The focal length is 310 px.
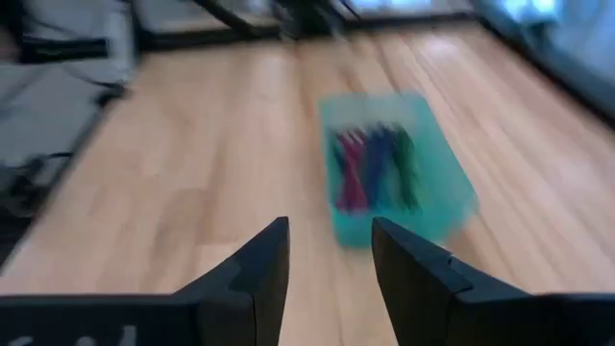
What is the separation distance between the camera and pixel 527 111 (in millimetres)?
442

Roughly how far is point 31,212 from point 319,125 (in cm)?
36.7

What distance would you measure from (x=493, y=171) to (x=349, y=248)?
0.20 m

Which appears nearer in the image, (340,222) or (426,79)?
(340,222)

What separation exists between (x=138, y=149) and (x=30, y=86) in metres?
0.36

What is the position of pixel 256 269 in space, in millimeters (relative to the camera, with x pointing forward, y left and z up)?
(66, 11, -20)

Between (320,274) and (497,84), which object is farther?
(497,84)

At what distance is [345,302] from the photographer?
0.27m

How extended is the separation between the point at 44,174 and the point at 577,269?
0.59 metres

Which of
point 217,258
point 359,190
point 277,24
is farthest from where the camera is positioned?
point 277,24

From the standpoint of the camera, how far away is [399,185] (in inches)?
13.70

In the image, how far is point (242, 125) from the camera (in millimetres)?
461

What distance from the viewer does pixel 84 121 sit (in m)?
0.49

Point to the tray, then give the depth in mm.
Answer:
[452, 207], 274 mm

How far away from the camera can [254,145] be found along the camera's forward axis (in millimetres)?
425

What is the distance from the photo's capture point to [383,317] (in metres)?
0.26

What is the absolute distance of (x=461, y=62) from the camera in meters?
0.55

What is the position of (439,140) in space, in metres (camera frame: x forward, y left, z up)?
(0.316, -0.136, 0.034)
